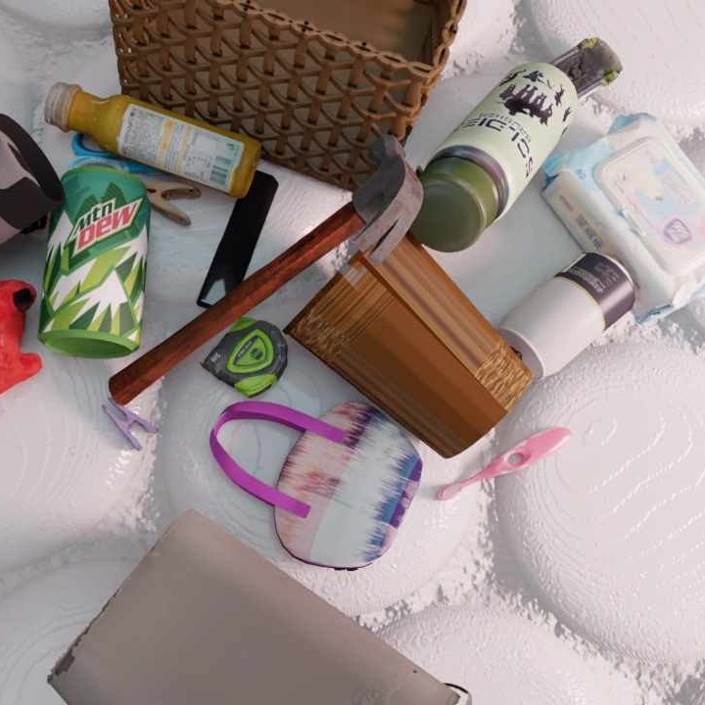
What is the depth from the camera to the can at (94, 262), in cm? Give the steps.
Edges: (106, 166), (86, 358)
Physical size parallel to the image plane ≈ 16.0 cm
Size in the image = √((106 − 86)² + (358 − 166)²) = 193 px
Focal length ≈ 900 px
Distance = focal length × physical size ÷ size in the image = 900 × 16.0 ÷ 193 = 74.6 cm
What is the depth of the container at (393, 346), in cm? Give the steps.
Edges: (336, 272), (496, 425)
Physical size parallel to the image plane ≈ 18.0 cm
Size in the image = √((496 − 336)² + (425 − 272)²) = 221 px
Distance = focal length × physical size ÷ size in the image = 900 × 18.0 ÷ 221 = 73.3 cm
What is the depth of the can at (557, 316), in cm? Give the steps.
Edges: (518, 355), (622, 265)
Physical size parallel to the image plane ≈ 11.9 cm
Size in the image = √((622 − 518)² + (355 − 265)²) = 138 px
Distance = focal length × physical size ÷ size in the image = 900 × 11.9 ÷ 138 = 77.6 cm
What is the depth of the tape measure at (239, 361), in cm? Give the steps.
Edges: (275, 325), (227, 385)
Physical size parallel to the image plane ≈ 6.5 cm
Size in the image = √((275 − 227)² + (385 − 325)²) = 77 px
Distance = focal length × physical size ÷ size in the image = 900 × 6.5 ÷ 77 = 76.0 cm
